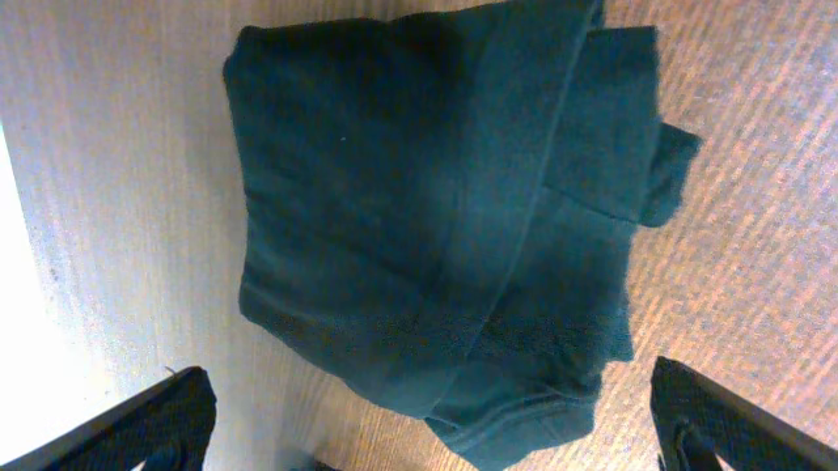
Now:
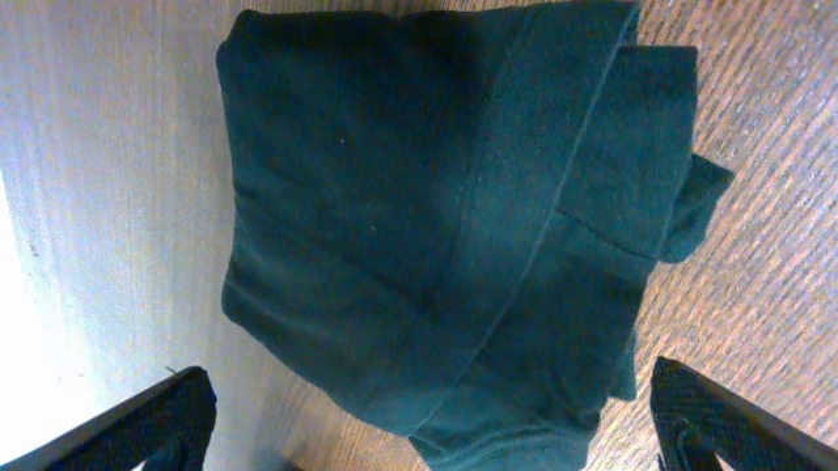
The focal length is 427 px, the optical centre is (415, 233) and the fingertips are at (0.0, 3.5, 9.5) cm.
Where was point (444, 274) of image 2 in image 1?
[446, 255]
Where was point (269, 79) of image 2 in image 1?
[272, 88]
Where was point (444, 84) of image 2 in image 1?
[432, 78]
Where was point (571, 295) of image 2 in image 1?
[563, 263]
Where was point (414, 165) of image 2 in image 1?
[410, 155]
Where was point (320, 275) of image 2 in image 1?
[330, 268]
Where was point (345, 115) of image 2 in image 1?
[344, 115]
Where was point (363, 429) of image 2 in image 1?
[381, 416]
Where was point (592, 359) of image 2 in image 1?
[588, 323]
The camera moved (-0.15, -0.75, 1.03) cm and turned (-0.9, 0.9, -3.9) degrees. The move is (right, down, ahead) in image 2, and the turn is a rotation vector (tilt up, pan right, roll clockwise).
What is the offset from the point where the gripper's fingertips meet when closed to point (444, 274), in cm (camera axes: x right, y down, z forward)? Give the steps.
Match in image 1: (446, 255)
Lens distortion: small
Without the rotation = (446, 255) rotated by (0.9, -0.9, 3.9) degrees = (438, 250)
Disparity in y = 250 − 274 = -24 px
Pixels from centre = 250 − 233 = 17 px
Depth = (focal length × move down − pixels from centre × move ahead) / disparity = (427 × (-0.75) − 17 × 1.03) / (-24) = (-320.25 − 17.51) / (-24) = -337.76 / (-24) = 14.1 cm
Right of the camera = (x − centre x) × depth / focal length = (444 − 415) × 14.1 / 427 = 1.0 cm
Down from the camera = (y − centre y) × depth / focal length = (274 − 233) × 14.1 / 427 = 1.4 cm
Offset = (right, down, depth) − fingertips = (1.0, 1.4, 14.1) − (0.0, 3.5, 9.5) = (1.0, -2.1, 4.6) cm
If I closed now, would that point be between the fingertips? no
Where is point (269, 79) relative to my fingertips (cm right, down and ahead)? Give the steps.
Match in image 1: (272, 88)
Lens distortion: small
Without the rotation = (272, 88) rotated by (0.9, -0.9, 3.9) degrees = (274, 70)
Disparity in y = 70 − 79 = -9 px, too small to triangulate
Depth by eye ≈ 14.9 cm
Right of the camera = (x − centre x) × depth / focal length = (269 − 415) × 14.9 / 427 = -5.1 cm
Down from the camera = (y − centre y) × depth / focal length = (79 − 233) × 14.9 / 427 = -5.4 cm
Offset = (right, down, depth) − fingertips = (-5.1, -5.4, 14.9) − (0.0, 3.5, 9.5) = (-5.1, -8.9, 5.4) cm
If I closed now, would that point be between the fingertips? no
